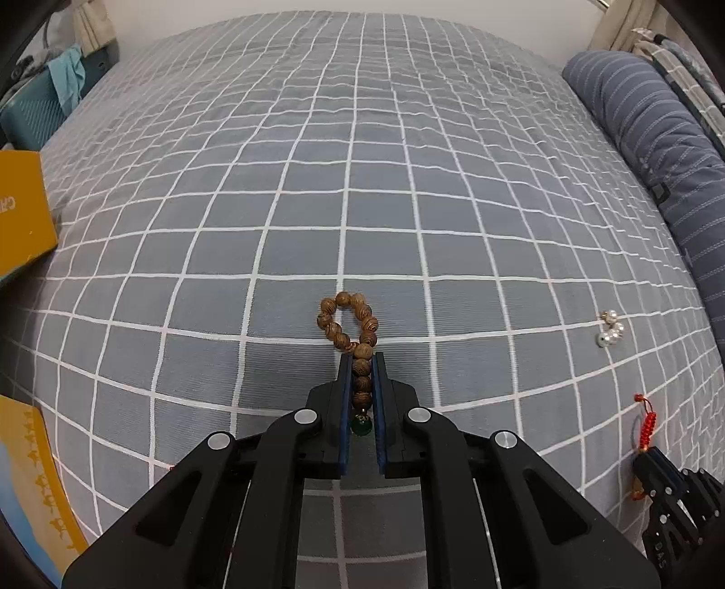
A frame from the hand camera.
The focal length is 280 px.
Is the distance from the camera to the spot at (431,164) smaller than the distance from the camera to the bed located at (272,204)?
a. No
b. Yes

a

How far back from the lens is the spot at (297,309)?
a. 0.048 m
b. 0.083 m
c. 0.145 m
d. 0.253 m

c

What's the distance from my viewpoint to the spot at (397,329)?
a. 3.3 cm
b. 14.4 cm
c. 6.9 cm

b

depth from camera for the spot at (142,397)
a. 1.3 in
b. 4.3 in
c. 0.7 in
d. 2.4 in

b

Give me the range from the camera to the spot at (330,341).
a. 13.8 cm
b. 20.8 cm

a

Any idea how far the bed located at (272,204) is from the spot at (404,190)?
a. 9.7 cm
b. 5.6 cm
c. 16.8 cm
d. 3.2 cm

a

